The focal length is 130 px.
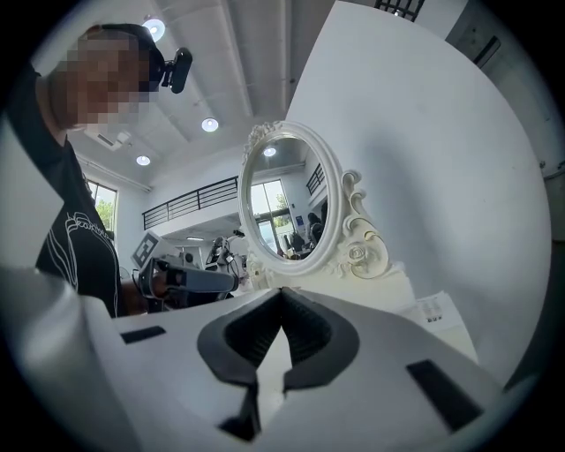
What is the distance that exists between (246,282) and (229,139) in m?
5.35

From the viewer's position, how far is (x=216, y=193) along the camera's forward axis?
430.9cm

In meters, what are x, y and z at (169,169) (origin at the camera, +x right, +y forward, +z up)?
(-4.477, 4.110, 2.173)

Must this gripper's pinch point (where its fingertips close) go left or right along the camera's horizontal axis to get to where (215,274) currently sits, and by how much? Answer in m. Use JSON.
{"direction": "left", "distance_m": 0.084}

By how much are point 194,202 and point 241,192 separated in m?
4.64

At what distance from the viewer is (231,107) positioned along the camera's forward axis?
346.8cm

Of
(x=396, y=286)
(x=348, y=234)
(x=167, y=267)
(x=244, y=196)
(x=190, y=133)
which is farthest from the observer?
(x=190, y=133)

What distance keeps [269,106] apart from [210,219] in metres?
4.57

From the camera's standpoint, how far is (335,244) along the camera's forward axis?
1.266 ft

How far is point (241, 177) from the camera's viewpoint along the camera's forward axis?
0.69m

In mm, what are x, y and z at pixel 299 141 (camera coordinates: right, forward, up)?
(68, 486, 337)

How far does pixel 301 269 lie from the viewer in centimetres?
46.7

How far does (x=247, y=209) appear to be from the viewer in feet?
2.32

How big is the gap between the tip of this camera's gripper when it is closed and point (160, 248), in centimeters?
20.2

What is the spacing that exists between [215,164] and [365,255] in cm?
545.6

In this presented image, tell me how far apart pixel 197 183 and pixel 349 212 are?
536.8 centimetres

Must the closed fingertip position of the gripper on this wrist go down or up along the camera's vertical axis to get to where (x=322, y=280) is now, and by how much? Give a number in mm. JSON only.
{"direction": "down", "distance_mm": 137}

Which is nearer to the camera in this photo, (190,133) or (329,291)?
(329,291)

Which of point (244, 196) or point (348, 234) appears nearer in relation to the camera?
point (348, 234)

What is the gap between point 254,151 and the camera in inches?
24.40

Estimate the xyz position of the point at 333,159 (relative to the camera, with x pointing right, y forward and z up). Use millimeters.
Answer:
(152, 365, 198)

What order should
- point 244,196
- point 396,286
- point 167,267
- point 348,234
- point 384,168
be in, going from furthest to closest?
point 244,196
point 384,168
point 348,234
point 396,286
point 167,267

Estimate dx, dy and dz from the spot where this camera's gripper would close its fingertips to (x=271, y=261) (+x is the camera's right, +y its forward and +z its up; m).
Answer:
(-0.044, 0.470, -0.112)

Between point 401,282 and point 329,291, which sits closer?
point 401,282

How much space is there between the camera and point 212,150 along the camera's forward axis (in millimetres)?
4250

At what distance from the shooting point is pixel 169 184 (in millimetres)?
4115

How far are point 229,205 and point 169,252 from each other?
441.4cm
